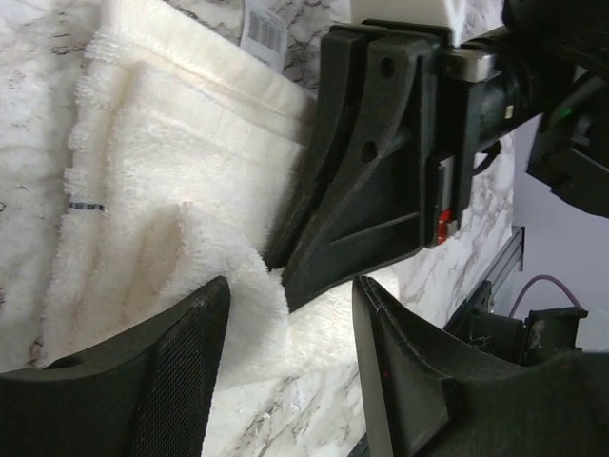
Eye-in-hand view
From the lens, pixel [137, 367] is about 71 mm away.
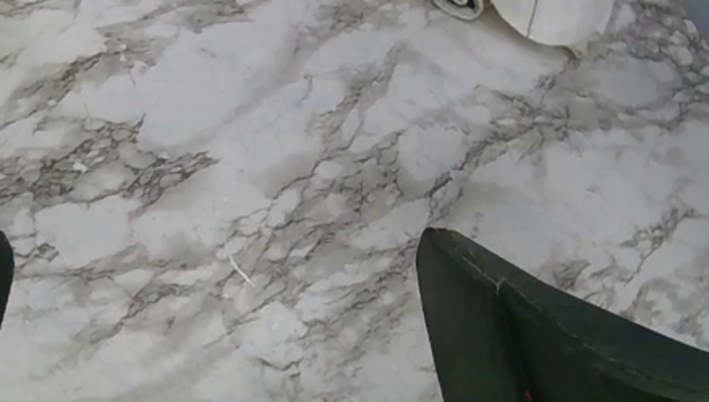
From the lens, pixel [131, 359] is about 400 mm away.
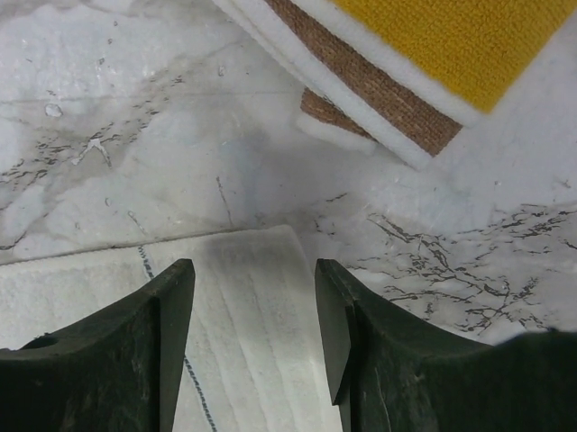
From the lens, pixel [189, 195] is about 155 mm away.
